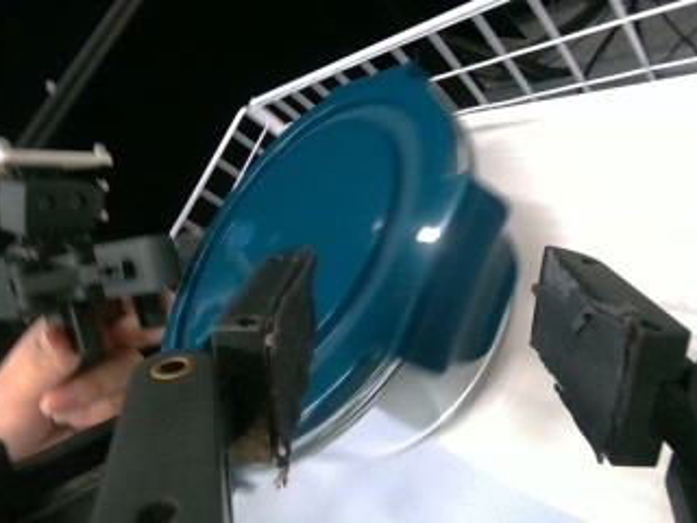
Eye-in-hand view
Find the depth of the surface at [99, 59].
around 42.8 in
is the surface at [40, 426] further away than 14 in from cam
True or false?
false
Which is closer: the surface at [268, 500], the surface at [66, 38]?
the surface at [268, 500]
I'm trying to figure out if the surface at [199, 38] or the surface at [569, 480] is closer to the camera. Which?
the surface at [569, 480]
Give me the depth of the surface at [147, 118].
around 45.5 in
